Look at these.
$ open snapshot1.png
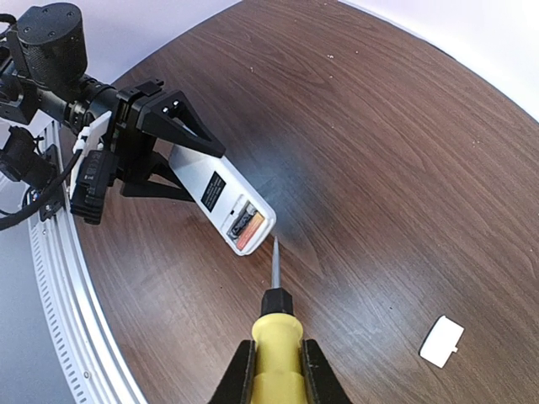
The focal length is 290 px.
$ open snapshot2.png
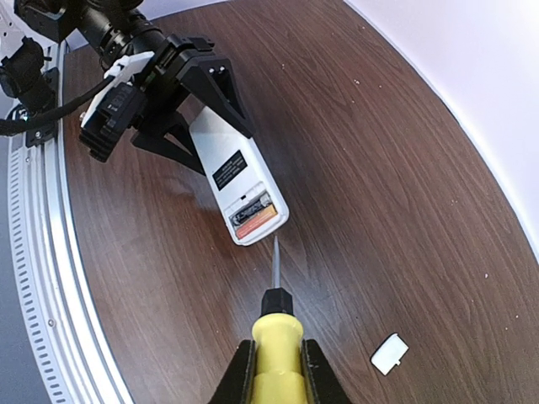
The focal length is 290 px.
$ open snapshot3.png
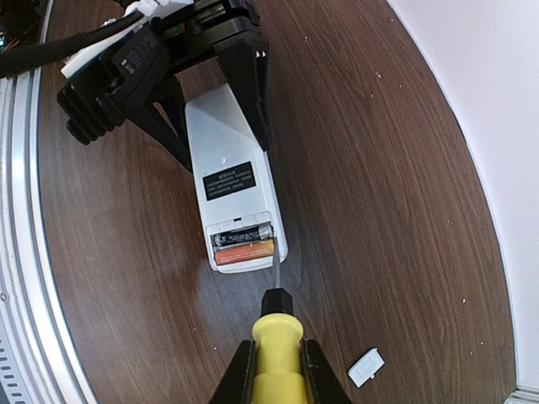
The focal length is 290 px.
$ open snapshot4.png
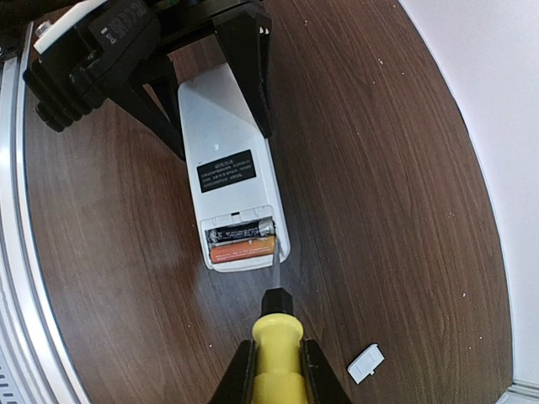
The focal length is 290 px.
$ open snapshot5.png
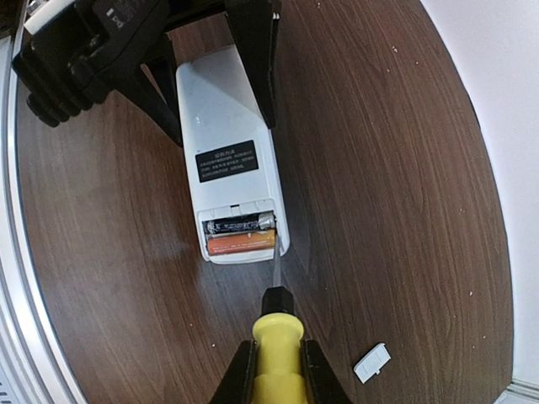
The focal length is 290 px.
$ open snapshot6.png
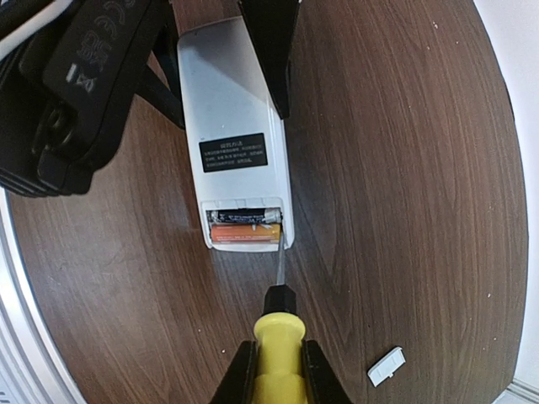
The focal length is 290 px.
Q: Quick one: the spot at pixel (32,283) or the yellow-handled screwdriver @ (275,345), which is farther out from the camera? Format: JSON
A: {"result": "spot at pixel (32,283)"}
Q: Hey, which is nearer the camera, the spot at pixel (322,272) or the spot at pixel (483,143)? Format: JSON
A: {"result": "spot at pixel (322,272)"}
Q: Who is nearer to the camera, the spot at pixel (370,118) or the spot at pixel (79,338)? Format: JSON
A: {"result": "spot at pixel (79,338)"}
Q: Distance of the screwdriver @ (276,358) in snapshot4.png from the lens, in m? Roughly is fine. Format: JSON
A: {"result_m": 0.08}
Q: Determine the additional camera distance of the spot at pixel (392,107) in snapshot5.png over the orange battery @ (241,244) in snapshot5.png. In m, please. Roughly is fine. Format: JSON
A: {"result_m": 0.20}
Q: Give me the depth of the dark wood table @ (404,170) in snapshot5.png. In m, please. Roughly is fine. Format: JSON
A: {"result_m": 0.35}
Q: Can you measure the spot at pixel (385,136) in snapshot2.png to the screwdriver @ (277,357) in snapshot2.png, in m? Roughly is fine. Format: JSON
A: {"result_m": 0.44}
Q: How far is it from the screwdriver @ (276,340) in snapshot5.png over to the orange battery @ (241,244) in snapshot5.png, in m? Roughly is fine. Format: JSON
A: {"result_m": 0.08}
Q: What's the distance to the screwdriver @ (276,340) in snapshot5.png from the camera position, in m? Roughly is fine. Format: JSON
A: {"result_m": 0.09}
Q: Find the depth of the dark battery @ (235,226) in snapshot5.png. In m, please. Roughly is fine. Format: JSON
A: {"result_m": 0.16}
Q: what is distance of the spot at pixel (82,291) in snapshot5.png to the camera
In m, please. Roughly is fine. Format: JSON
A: {"result_m": 0.22}
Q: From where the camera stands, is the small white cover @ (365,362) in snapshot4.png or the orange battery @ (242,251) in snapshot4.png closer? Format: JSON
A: {"result": "orange battery"}
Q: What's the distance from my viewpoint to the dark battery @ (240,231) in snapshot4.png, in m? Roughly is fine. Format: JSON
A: {"result_m": 0.17}
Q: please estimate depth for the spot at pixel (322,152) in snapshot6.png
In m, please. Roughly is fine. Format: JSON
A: {"result_m": 0.25}
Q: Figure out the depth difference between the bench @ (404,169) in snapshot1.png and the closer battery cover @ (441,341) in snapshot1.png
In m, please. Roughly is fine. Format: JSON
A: {"result_m": 0.10}
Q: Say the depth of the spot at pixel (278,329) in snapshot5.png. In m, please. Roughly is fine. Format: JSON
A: {"result_m": 0.09}
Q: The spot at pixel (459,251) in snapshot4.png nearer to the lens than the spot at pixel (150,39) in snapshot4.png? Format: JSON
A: {"result": false}
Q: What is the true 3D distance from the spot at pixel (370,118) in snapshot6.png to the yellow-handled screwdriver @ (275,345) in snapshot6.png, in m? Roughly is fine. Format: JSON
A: {"result_m": 0.25}
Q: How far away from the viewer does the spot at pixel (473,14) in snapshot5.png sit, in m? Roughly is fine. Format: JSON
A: {"result_m": 0.38}
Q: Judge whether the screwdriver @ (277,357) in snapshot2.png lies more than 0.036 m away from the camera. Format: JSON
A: {"result": true}
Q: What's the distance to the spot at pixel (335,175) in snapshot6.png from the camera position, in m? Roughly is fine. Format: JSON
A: {"result_m": 0.26}
